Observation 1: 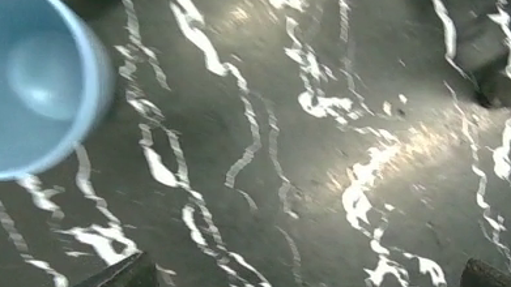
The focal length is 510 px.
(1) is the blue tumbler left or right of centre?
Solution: Left.
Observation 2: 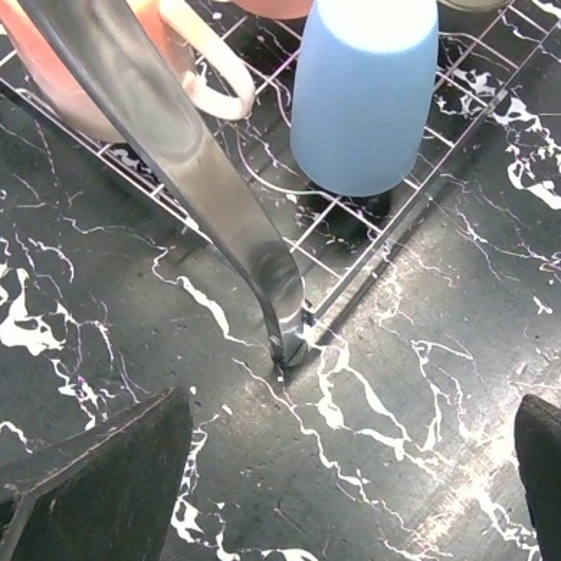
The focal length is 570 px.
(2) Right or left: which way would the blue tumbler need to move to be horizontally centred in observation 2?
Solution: Left.
